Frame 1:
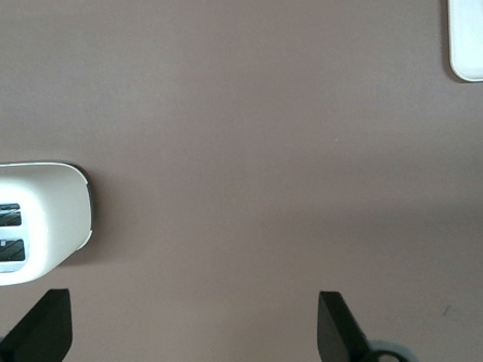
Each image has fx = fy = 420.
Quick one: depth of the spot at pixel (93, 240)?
Roughly 636mm.

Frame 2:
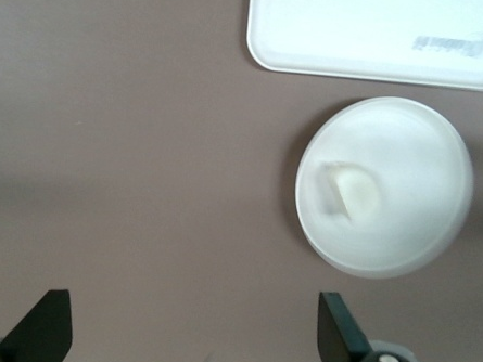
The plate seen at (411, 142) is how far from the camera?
Roughly 480mm.

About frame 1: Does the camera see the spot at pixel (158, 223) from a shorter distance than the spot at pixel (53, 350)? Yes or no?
No.

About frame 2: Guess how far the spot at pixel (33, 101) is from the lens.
Roughly 419mm.

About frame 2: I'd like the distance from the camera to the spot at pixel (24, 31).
Roughly 402mm.

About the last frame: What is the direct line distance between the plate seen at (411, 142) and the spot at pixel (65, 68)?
Roughly 383mm.

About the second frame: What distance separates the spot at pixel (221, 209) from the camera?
Roughly 473mm.

